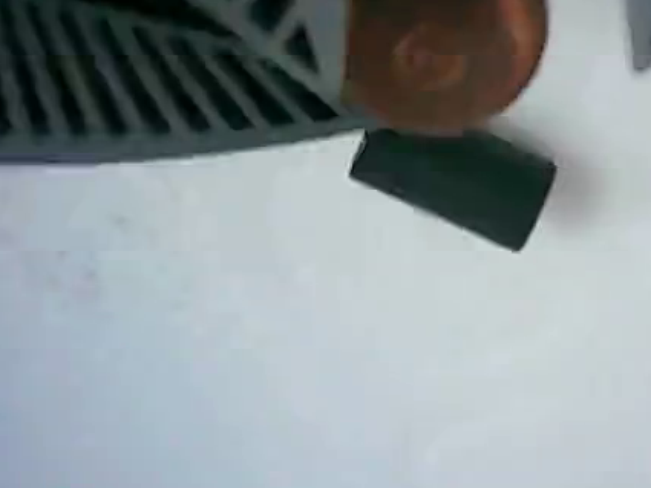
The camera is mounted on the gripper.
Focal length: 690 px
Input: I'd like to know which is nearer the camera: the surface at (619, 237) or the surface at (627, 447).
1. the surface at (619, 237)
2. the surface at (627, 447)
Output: 2
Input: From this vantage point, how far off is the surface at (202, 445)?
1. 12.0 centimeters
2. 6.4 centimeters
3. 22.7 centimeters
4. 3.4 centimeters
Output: 3
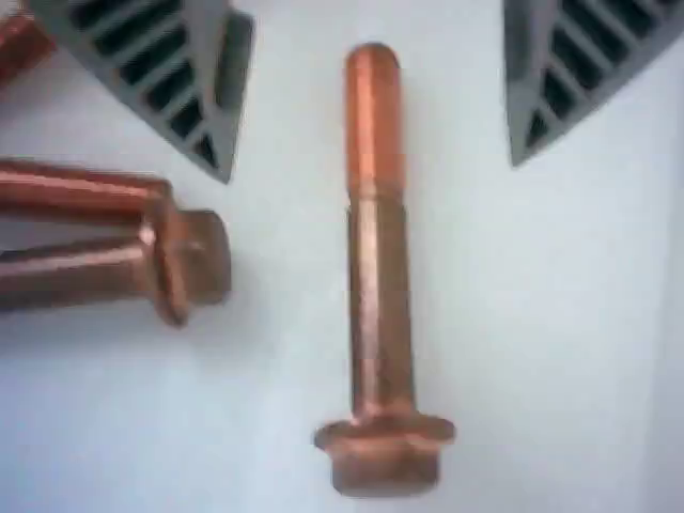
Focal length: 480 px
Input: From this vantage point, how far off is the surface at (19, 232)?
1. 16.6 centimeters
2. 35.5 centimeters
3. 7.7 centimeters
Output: 1
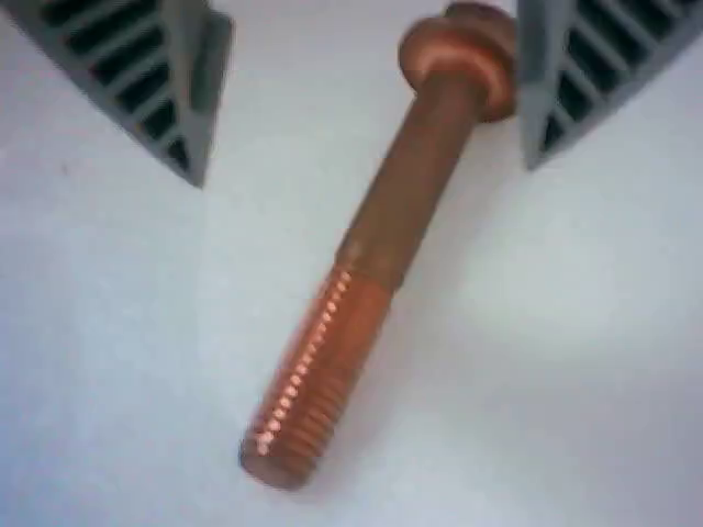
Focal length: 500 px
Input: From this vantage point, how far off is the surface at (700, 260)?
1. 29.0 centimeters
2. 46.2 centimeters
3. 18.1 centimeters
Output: 3
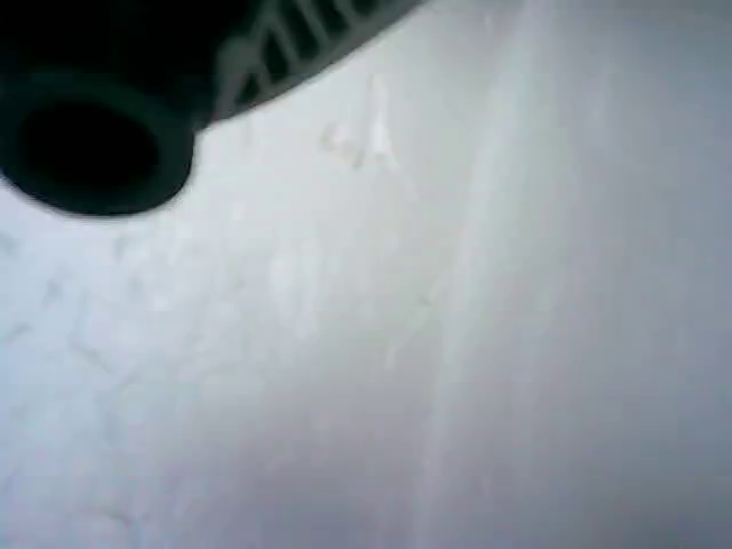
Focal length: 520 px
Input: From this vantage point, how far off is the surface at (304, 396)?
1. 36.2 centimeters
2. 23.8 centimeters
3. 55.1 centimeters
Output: 2
